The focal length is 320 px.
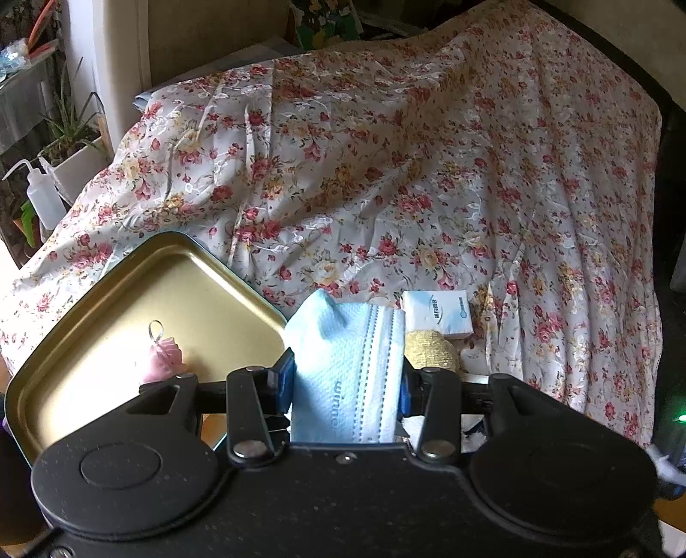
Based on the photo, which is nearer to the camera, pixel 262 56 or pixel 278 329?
pixel 278 329

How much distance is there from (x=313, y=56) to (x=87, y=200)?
408 mm

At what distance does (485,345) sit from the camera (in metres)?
0.33

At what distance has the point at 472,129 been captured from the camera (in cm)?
50.9

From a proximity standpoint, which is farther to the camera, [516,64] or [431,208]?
[516,64]

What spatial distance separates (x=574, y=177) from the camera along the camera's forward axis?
0.51 meters

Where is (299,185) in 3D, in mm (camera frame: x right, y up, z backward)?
(-52, 105, -345)

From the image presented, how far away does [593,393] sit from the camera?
315 millimetres

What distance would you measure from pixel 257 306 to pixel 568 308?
0.41 metres

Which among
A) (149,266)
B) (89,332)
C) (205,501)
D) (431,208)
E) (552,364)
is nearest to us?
(205,501)

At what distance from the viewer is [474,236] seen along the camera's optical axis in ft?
1.29

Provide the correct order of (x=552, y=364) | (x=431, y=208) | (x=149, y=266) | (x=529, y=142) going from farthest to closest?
1. (x=529, y=142)
2. (x=431, y=208)
3. (x=552, y=364)
4. (x=149, y=266)

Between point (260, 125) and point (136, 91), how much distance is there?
227mm

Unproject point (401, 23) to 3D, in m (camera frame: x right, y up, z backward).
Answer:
(0.175, 0.812, -0.763)

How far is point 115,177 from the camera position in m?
0.30

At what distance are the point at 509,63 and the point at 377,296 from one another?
693 millimetres

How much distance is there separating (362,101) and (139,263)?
1.157 feet

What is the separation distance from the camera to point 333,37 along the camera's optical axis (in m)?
0.61

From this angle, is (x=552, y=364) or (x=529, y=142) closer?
(x=552, y=364)

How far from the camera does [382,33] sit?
0.68m

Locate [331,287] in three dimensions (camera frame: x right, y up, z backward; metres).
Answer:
(-0.016, -0.008, -0.334)

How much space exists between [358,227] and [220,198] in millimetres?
160

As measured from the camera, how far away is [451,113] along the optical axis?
51.6 cm
